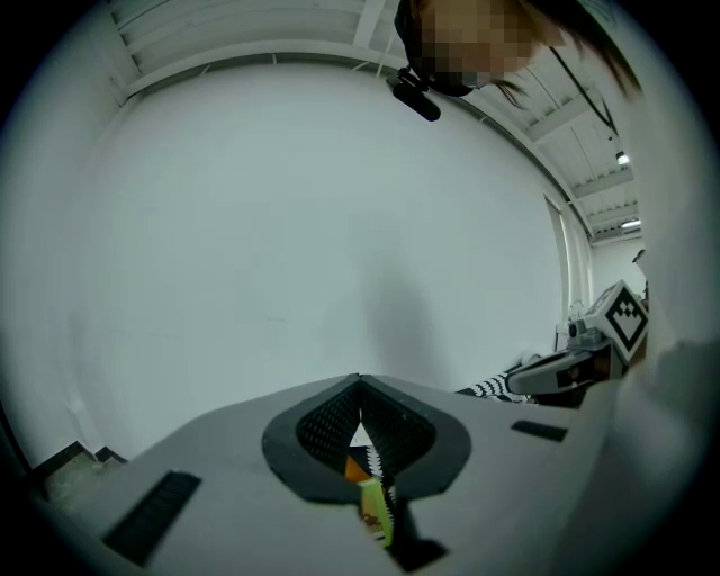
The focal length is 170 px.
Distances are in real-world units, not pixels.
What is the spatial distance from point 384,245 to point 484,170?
2.882 feet

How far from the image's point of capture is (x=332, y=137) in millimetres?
586

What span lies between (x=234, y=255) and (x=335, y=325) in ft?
1.379

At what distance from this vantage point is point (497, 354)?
0.694m

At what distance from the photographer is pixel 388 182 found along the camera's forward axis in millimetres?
619

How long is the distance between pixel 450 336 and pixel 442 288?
0.668 ft

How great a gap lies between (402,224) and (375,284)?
10.21 inches

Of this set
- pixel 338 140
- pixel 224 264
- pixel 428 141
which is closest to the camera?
pixel 224 264

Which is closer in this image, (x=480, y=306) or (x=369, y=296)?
(x=369, y=296)

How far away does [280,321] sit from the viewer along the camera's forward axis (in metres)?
0.517

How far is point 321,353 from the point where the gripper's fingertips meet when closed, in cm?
47.3

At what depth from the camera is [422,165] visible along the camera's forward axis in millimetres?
661

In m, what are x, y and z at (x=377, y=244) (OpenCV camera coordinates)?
(0.067, -0.163, 0.593)

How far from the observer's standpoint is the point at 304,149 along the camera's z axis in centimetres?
56.0

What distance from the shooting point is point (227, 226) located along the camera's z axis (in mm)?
493

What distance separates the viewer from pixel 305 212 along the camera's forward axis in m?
0.550

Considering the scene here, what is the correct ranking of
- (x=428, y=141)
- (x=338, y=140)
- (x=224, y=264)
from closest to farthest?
1. (x=224, y=264)
2. (x=338, y=140)
3. (x=428, y=141)

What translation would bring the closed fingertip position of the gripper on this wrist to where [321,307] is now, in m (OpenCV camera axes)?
(-0.130, 0.004, 0.435)

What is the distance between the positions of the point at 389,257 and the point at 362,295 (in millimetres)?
171

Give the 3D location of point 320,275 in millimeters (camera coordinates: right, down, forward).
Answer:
(-127, -50, 549)

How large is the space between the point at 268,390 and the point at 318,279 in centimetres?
42.6

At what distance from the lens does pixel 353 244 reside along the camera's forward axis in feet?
1.892

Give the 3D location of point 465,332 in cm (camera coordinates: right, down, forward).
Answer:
(46.0, 18.3, 65.2)

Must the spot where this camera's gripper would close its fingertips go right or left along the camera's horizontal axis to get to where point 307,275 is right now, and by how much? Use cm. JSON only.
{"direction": "left", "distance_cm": 17.5}

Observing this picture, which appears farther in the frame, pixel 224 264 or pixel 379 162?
pixel 379 162

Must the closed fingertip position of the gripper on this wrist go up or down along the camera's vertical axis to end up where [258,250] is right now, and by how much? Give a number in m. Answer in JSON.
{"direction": "up", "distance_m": 0.187}

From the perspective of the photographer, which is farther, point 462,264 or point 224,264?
point 462,264
